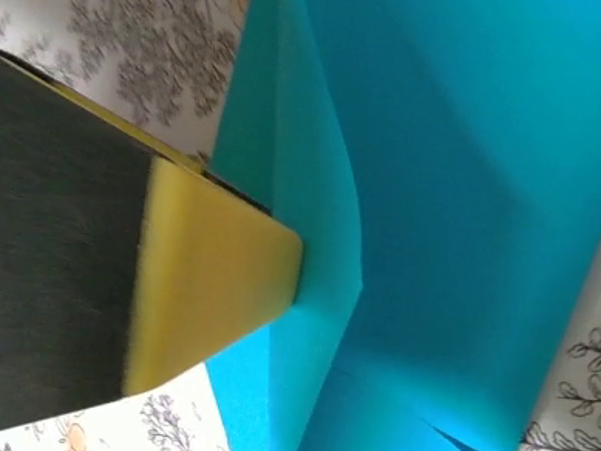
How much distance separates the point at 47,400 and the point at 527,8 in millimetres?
106

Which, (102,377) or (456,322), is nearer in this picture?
(102,377)

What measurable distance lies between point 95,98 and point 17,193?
125 mm

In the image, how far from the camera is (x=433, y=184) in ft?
0.409

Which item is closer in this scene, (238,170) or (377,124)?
(377,124)

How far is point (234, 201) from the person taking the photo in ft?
0.310

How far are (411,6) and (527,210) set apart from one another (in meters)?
0.049

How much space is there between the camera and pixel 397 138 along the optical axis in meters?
0.129

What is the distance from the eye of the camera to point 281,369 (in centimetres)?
12.0

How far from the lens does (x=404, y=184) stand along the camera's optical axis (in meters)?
0.128

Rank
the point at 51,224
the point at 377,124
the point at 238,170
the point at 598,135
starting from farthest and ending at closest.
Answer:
1. the point at 238,170
2. the point at 377,124
3. the point at 598,135
4. the point at 51,224

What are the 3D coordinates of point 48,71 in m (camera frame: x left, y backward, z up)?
(0.089, -0.210, 0.054)

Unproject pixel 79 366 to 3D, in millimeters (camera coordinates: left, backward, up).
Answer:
(32, -84, -20)

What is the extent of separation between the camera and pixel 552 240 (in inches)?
4.35

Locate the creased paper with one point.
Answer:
(490,173)

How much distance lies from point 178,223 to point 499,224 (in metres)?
0.063

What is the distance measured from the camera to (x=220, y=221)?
92 millimetres

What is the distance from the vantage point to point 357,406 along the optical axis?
0.132m
